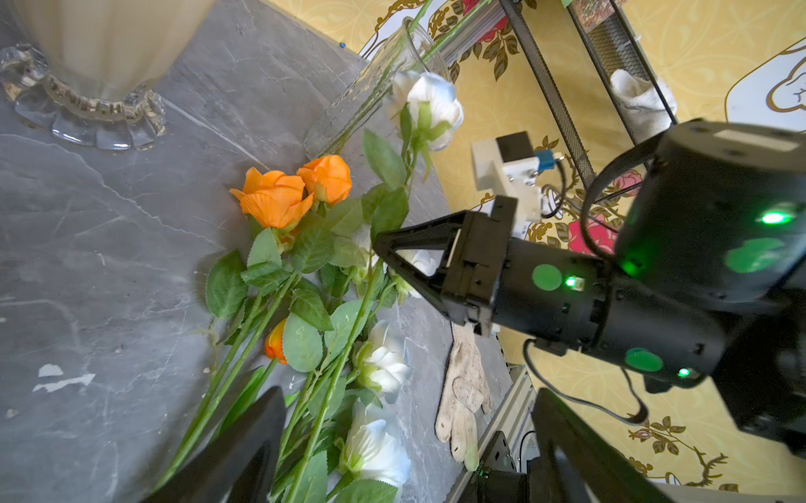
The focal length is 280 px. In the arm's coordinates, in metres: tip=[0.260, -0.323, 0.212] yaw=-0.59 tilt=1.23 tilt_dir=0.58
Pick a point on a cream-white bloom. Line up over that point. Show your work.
Cream-white bloom: at (373, 453)
Spot straight below the gripper: (210, 423)
Offset right in the picture ≈ 0.125 m
Offset up in the picture ≈ -0.019 m
Picture right, in the arm's axes = (cos(yaw), sin(yaw)) = (cos(-0.59), sin(-0.59)) = (0.831, -0.556)
Picture up, in the arm's axes = (-sin(yaw), cos(yaw)) = (0.556, 0.831)
Move = offset right · picture right + offset up · picture up = 0.125 · (0.831, -0.556) + (-0.019) · (0.556, 0.831) = (0.093, -0.085) m
Goal = tip + move = (0.260, -0.323) + (0.093, -0.085) = (0.353, -0.408) m
Length of the move = √(0.093² + (-0.085)²) = 0.126 m
Lined up before the move (within 0.02 m)? 0.126 ≥ 0.02, so no
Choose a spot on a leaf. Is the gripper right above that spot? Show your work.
Leaf: at (225, 290)
Spot straight below the gripper: (210, 423)
Offset right in the picture ≈ -0.018 m, after correcting for the viewing angle (in raw pixels, the point is right of the landing spot)
Offset up in the picture ≈ 0.092 m
Picture right, in the arm's axes = (cos(yaw), sin(yaw)) = (cos(-0.59), sin(-0.59)) = (0.831, -0.556)
Picture up, in the arm's axes = (-sin(yaw), cos(yaw)) = (0.556, 0.831)
Move = offset right · picture right + offset up · picture up = -0.018 · (0.831, -0.556) + 0.092 · (0.556, 0.831) = (0.036, 0.086) m
Goal = tip + move = (0.260, -0.323) + (0.036, 0.086) = (0.296, -0.237) m
Length of the move = √(0.036² + 0.086²) = 0.093 m
Lined up (within 0.02 m)? 0.093 ≥ 0.02, so no
